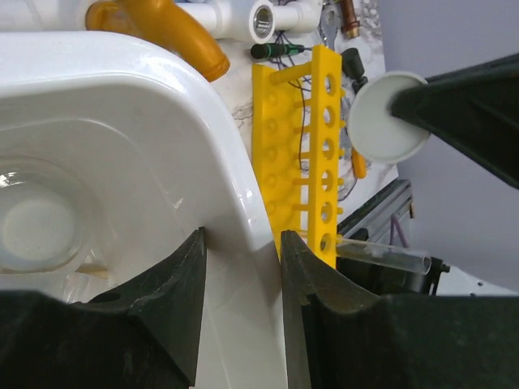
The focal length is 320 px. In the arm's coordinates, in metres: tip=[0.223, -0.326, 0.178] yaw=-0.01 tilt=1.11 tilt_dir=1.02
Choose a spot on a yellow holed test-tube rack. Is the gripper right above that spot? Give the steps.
Yellow holed test-tube rack: pixel (278, 101)
Where the gripper would land: (130, 223)
Gap right in the image ≈ 0.179 m
Gap up in the image ≈ 0.131 m
Image right, in the arm's axes = (cos(yaw), sin(yaw)) = (cos(-0.01), sin(-0.01)) = (1.000, -0.010)
Image up, in the arm's axes = (-sin(yaw), cos(yaw)) = (0.010, 1.000)
Move = gap right · image right + gap up · image up = 0.179 · (1.000, -0.010) + 0.131 · (0.010, 1.000) = (0.180, 0.129) m
Target = tip + move = (0.223, -0.326) + (0.180, 0.129) = (0.403, -0.197) m
Distance to move = √(0.180² + 0.129²) = 0.221 m
Lined up (within 0.02 m)? 0.221 ≥ 0.02, so no
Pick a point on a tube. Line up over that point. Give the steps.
Tube: pixel (374, 250)
Where the gripper would land: (130, 223)
Gap right in the image ≈ 0.216 m
Gap up in the image ≈ -0.038 m
Image right, in the arm's axes = (cos(yaw), sin(yaw)) = (cos(-0.01), sin(-0.01)) = (1.000, -0.010)
Image up, in the arm's axes = (-sin(yaw), cos(yaw)) = (0.010, 1.000)
Move = gap right · image right + gap up · image up = 0.216 · (1.000, -0.010) + (-0.038) · (0.010, 1.000) = (0.216, -0.040) m
Target = tip + move = (0.223, -0.326) + (0.216, -0.040) = (0.439, -0.366) m
Distance to move = √(0.216² + (-0.040)²) = 0.220 m
Lined up before moving (within 0.02 m)? 0.220 ≥ 0.02, so no
